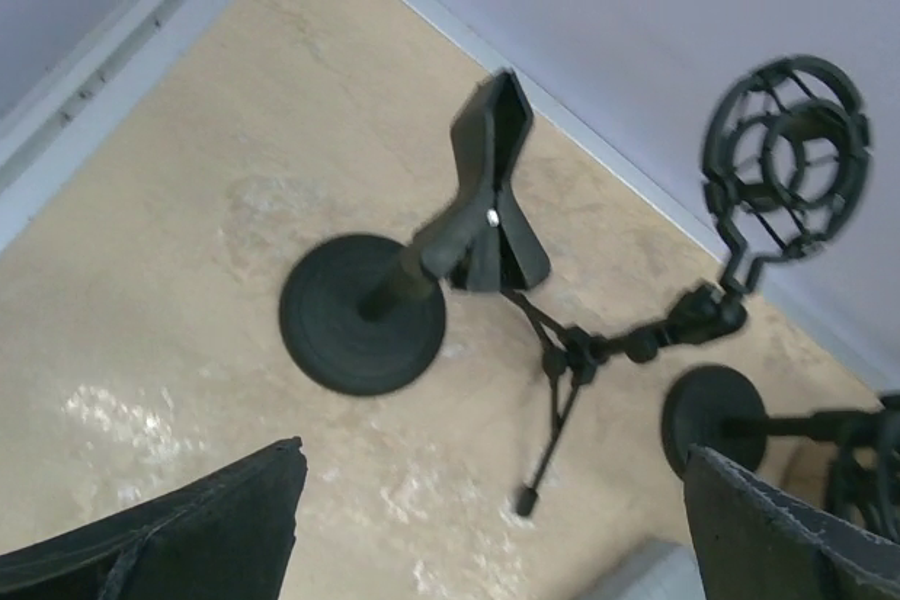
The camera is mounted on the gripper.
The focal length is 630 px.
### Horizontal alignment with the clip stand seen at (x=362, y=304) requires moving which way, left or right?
left

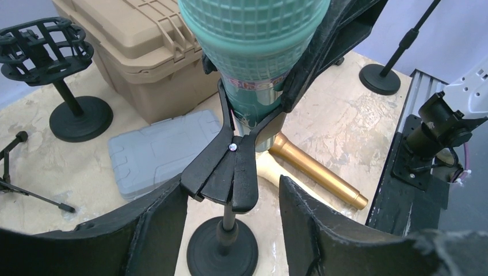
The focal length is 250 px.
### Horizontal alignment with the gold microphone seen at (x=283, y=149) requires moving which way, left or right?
right

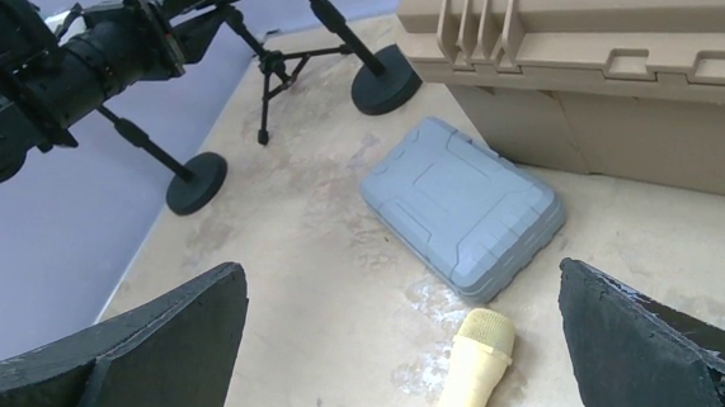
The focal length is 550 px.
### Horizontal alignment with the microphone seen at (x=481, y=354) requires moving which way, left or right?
right

